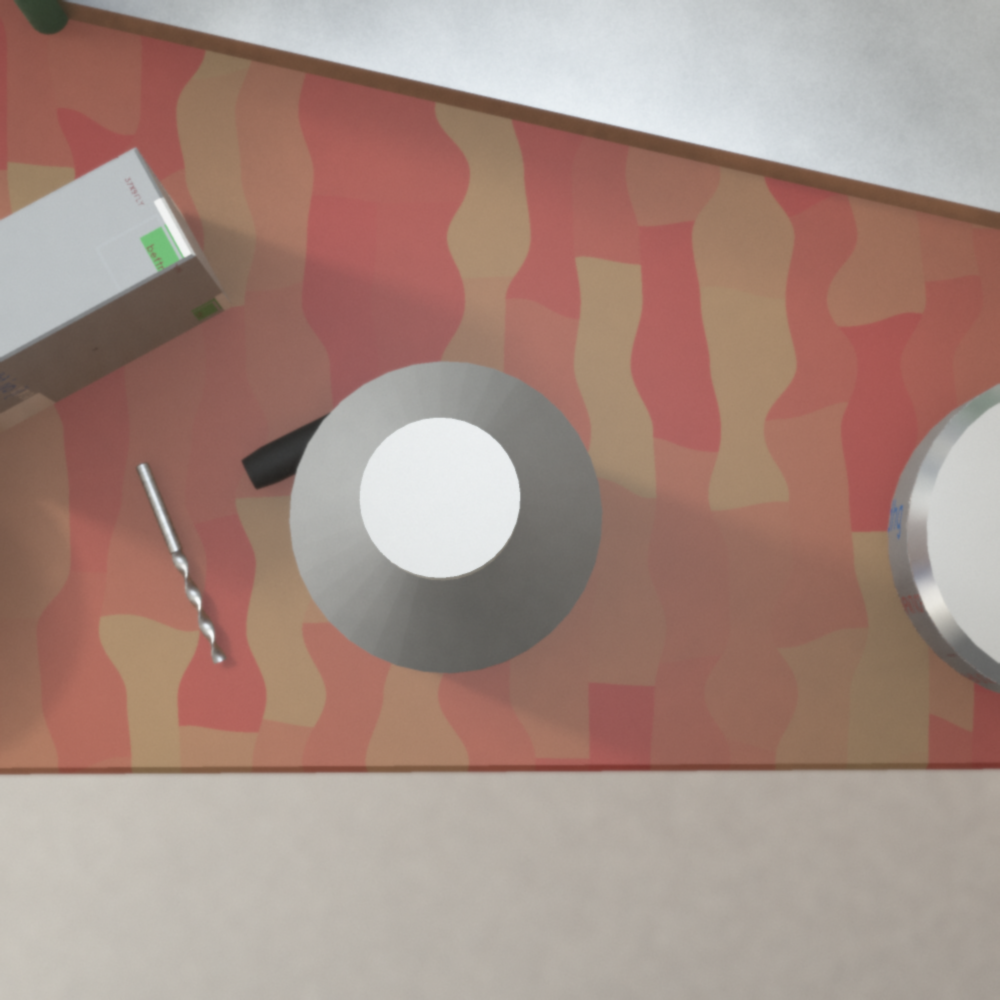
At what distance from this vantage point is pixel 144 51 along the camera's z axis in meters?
0.567

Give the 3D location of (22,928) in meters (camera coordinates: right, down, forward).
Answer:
(-0.290, 0.260, 1.271)

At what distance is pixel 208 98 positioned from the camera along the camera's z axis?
0.566 meters

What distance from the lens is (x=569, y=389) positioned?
0.560m

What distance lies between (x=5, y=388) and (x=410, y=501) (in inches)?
6.49

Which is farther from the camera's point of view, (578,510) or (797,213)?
(797,213)

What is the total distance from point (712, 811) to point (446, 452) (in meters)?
0.918

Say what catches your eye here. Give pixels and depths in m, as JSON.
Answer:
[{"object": "bottle", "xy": [446, 517], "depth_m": 0.391}]

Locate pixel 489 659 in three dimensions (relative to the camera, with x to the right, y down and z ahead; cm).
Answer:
(-0.2, 3.3, 43.7)

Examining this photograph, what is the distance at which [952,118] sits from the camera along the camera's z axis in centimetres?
54.8

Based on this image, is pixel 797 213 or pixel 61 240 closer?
pixel 61 240

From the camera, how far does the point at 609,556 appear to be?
1.826 feet

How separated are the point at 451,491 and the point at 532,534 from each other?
32 millimetres

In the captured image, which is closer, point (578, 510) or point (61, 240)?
point (578, 510)

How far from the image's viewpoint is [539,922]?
1.272m

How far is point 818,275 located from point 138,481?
19.0 centimetres

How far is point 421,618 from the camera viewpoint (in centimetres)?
42.2

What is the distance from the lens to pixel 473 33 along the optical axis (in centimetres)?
55.0
